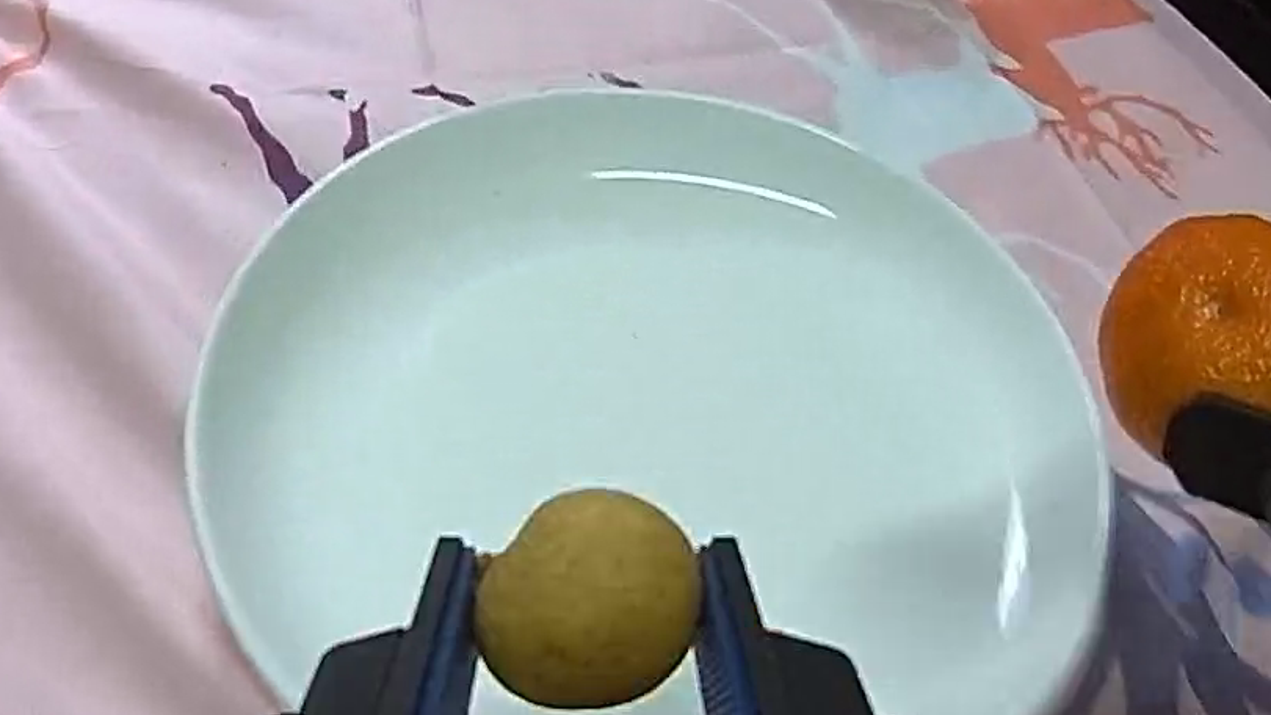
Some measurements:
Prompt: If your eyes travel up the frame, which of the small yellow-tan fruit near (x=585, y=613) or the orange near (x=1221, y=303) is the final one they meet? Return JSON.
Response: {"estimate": "the orange"}

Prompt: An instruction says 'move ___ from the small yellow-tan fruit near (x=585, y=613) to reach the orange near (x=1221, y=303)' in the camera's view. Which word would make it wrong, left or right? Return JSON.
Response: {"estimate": "left"}

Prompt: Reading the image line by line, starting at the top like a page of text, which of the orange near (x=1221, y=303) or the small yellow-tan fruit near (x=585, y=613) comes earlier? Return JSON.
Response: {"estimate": "the orange"}

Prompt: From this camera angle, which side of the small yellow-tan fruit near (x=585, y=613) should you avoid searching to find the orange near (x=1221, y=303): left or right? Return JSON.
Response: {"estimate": "left"}

